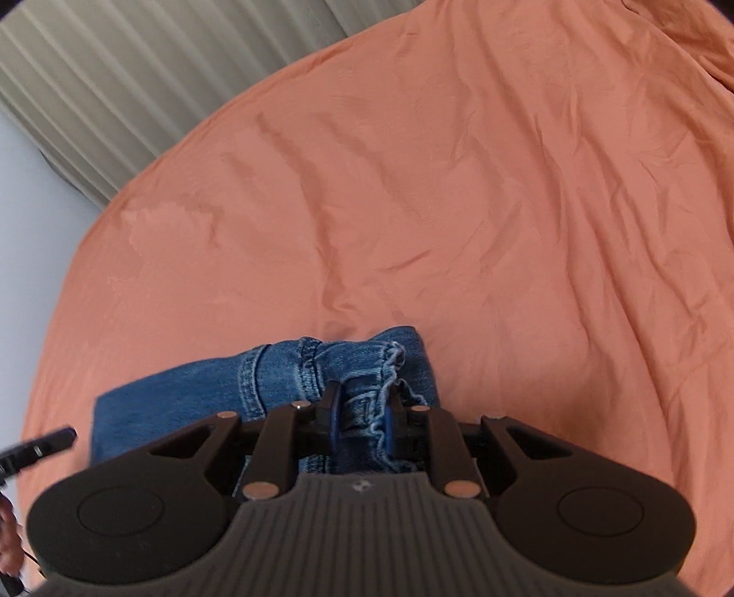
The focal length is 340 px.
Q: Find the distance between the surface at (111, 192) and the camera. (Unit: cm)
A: ~123.9 cm
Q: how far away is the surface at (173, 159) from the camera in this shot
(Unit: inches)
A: ~25.4 in
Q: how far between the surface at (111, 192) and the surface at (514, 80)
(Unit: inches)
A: ~69.0 in
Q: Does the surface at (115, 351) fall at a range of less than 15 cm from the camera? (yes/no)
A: no
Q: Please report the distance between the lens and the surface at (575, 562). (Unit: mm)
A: ~35 mm
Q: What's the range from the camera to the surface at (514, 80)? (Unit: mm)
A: ~263 mm
